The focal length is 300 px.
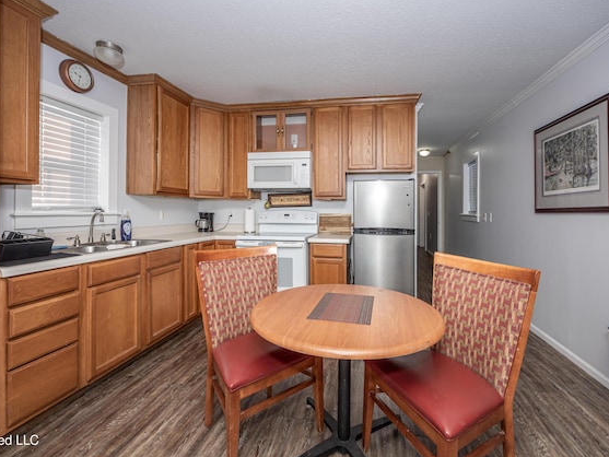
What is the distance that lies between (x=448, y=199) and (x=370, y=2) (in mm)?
4901

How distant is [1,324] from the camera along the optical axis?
4.53ft

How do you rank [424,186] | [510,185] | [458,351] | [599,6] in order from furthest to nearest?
[424,186] > [510,185] > [599,6] > [458,351]

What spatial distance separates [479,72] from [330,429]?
2.95 metres

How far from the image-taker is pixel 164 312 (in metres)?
2.50

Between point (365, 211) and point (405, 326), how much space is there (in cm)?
233

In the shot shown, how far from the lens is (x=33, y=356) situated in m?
1.50

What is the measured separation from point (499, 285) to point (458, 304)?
8.7 inches

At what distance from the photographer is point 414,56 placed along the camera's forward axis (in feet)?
7.71

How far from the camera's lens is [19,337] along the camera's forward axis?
145 cm

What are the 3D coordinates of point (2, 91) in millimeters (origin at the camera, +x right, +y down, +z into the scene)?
(-1646, -748, 1565)

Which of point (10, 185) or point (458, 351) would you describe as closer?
point (458, 351)

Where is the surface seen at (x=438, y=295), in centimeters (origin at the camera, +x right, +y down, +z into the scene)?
(67, 33, 151)

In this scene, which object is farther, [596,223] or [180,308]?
[180,308]

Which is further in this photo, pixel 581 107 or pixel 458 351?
pixel 581 107

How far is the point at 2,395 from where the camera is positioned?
139 centimetres

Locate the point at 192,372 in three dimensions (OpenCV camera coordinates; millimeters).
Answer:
(-806, 1035, 2126)

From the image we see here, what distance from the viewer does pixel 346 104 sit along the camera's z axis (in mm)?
3309

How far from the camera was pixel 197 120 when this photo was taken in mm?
3290

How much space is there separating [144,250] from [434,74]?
2.85 metres

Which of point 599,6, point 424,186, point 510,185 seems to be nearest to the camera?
point 599,6

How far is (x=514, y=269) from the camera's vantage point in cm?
120

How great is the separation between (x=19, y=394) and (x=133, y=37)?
2.28m
